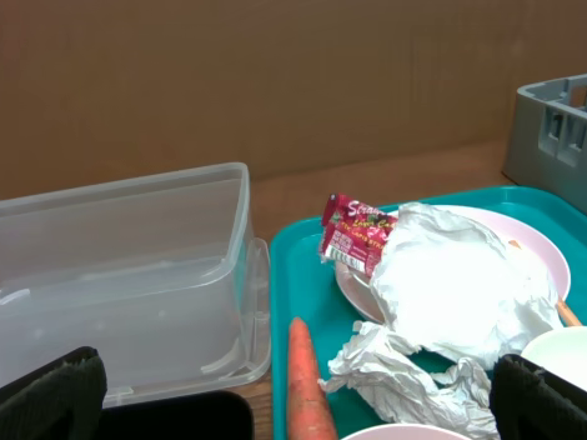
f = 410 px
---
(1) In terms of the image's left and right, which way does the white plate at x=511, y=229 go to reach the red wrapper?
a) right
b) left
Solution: b) left
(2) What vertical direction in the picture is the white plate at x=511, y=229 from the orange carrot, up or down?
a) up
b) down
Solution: a) up
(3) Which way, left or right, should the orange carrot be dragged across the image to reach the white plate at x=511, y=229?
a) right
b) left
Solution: a) right
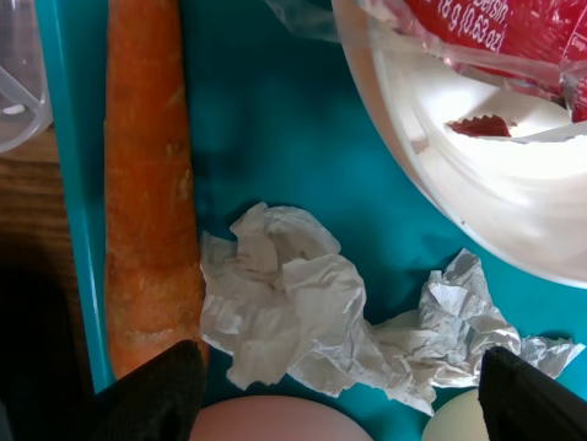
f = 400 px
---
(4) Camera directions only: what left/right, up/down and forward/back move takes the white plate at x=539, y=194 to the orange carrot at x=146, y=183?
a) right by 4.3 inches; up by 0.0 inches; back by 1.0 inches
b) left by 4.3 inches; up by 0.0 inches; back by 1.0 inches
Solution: b) left by 4.3 inches; up by 0.0 inches; back by 1.0 inches
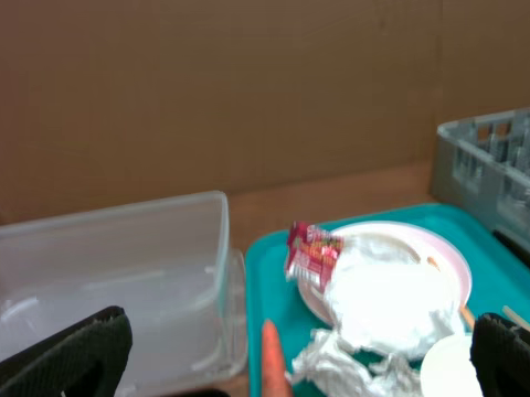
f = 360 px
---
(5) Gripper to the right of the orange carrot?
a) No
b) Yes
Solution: b) Yes
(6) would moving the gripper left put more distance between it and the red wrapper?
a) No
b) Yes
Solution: b) Yes
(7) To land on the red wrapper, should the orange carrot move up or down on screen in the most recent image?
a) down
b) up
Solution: b) up
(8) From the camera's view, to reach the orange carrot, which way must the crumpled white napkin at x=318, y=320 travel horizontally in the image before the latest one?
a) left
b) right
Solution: a) left
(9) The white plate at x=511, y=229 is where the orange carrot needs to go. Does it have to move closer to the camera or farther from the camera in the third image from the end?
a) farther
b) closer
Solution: a) farther
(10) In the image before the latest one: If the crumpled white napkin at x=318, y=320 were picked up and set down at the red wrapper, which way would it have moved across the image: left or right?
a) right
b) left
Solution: a) right
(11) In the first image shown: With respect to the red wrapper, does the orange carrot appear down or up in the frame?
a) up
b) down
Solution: b) down
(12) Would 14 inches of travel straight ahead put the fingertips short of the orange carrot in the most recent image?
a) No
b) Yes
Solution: a) No
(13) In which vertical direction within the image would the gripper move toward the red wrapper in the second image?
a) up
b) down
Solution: a) up
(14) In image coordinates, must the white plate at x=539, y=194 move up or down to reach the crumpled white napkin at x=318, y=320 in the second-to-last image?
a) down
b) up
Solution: a) down
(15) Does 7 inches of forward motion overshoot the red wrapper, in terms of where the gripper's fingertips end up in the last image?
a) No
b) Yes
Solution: a) No
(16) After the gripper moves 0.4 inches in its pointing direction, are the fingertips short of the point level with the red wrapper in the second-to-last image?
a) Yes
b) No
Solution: a) Yes
